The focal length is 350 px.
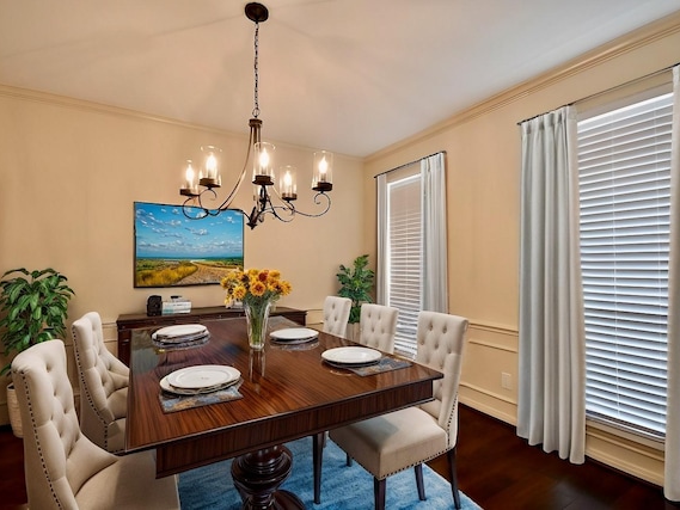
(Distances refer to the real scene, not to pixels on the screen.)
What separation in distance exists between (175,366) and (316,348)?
77cm

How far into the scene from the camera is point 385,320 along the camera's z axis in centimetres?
249

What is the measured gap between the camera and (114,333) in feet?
11.1

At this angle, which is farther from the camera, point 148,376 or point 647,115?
point 647,115

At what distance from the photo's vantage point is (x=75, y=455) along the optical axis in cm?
132

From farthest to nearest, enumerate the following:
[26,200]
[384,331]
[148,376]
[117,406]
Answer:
1. [26,200]
2. [384,331]
3. [117,406]
4. [148,376]

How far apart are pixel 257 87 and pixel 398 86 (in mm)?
1208

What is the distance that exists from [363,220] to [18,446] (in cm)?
415

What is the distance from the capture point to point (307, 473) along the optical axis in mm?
2265

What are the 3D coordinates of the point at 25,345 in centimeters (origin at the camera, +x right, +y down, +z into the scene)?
(-246, 71, 269)

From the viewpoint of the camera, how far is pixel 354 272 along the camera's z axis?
15.3 feet

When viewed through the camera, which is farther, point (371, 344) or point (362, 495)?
point (371, 344)

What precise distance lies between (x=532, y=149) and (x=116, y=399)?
3376mm

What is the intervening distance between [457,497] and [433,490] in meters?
0.21

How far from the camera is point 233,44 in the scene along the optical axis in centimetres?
239

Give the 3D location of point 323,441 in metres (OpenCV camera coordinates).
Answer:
(-0.10, 1.11, 2.07)

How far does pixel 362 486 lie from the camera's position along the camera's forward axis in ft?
6.97

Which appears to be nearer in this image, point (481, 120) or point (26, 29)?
point (26, 29)

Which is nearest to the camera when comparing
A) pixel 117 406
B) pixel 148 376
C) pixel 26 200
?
pixel 148 376

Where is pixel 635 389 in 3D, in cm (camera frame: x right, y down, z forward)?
(188, 86, 223)

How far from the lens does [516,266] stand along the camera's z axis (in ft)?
9.65

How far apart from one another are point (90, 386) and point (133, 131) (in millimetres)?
2667

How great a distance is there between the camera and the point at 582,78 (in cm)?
254
